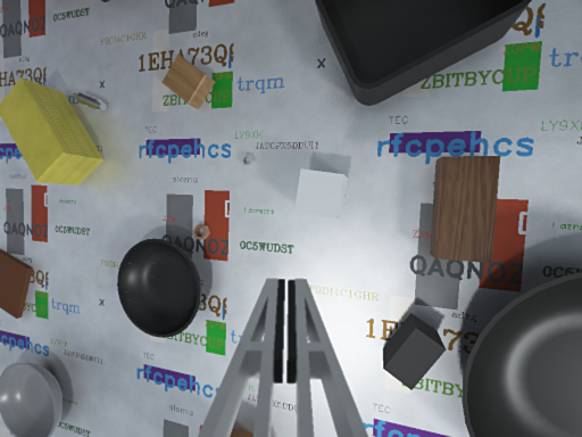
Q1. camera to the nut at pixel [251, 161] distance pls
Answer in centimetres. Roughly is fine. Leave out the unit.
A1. 25

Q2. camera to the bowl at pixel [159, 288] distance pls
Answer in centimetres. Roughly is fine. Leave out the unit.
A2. 29

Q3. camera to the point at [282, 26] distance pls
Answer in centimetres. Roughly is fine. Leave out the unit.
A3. 24

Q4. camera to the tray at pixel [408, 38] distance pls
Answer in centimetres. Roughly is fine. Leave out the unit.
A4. 22

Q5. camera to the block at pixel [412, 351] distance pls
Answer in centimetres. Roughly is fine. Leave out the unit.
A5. 20

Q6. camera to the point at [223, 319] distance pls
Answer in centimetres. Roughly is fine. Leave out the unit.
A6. 27

